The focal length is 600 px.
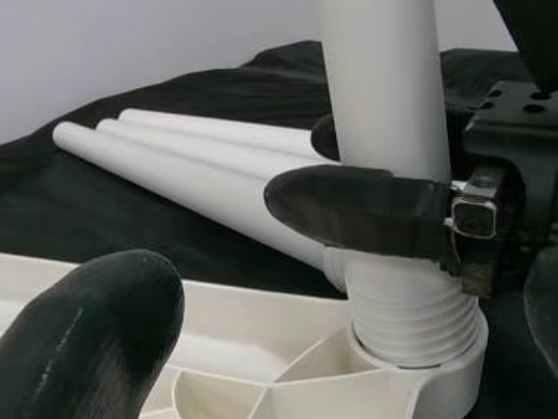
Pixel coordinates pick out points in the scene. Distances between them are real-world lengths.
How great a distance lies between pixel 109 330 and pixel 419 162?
0.137 metres

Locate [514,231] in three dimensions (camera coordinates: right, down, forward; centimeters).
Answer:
(7.1, 0.7, 17.3)

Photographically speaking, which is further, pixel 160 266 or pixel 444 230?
pixel 444 230

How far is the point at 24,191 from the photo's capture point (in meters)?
0.453

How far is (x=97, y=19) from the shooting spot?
572mm

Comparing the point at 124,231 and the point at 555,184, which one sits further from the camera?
the point at 124,231

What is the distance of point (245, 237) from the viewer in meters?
0.361

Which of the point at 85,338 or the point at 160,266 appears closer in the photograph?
the point at 85,338

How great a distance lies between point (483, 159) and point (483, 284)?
0.039 meters

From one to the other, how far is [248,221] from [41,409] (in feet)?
0.923

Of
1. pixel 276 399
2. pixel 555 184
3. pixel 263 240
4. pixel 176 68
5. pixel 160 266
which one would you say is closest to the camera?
pixel 160 266

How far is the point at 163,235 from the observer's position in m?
0.377

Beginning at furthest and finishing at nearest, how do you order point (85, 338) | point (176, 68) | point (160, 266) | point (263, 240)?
point (176, 68) > point (263, 240) > point (160, 266) > point (85, 338)

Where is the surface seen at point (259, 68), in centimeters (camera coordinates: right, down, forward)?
(-2.1, -15.7, 66.5)

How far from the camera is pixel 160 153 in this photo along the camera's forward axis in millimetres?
433

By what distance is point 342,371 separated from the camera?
0.776 ft

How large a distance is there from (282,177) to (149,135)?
28.2 cm

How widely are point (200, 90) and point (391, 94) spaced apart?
0.452 meters

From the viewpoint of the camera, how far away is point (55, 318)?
7.0 centimetres

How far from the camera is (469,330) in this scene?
0.215m

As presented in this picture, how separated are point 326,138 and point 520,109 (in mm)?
74

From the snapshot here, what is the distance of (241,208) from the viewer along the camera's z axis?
1.133ft

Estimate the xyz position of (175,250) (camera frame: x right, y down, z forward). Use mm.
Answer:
(-63, 25, 362)
